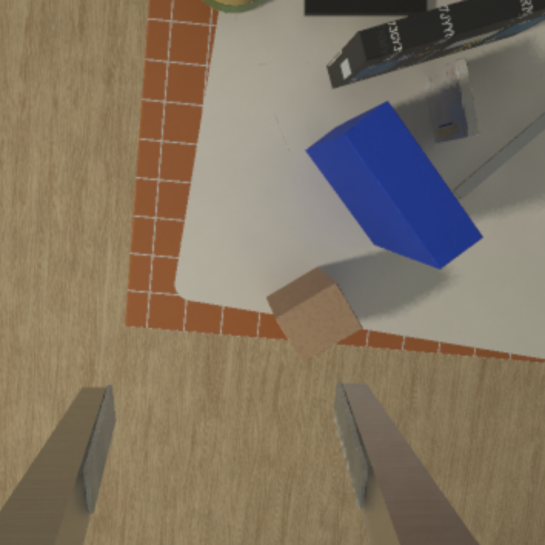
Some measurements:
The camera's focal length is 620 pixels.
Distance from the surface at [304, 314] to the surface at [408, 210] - 13.3 centimeters
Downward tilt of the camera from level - 81°
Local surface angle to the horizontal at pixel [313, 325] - 0°
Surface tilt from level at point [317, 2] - 0°
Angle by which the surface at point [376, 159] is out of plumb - 89°
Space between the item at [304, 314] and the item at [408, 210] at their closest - 5.7 centimeters
